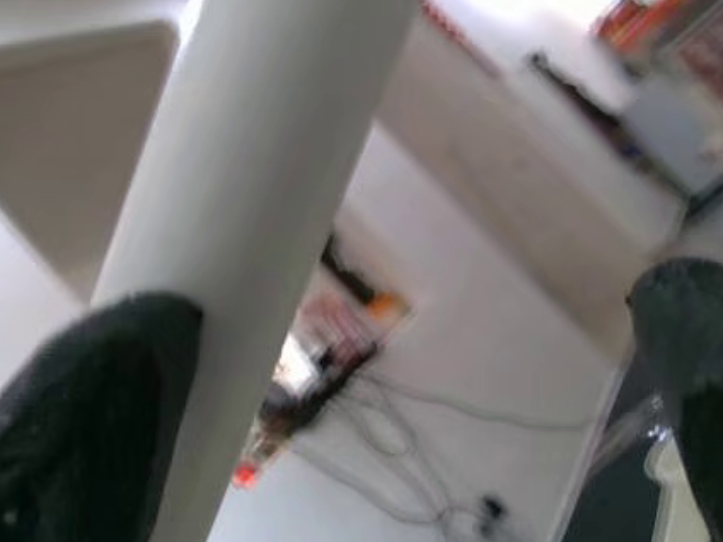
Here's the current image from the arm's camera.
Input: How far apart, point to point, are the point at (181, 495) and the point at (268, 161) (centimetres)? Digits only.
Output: 5.0
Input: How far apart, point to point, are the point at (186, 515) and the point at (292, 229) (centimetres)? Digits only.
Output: 4.5
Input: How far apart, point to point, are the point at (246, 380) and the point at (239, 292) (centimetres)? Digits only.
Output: 1.4
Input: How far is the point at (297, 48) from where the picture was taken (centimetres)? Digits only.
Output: 9.6
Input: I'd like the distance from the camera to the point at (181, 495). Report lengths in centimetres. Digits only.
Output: 10.4
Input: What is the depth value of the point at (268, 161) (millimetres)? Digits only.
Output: 98
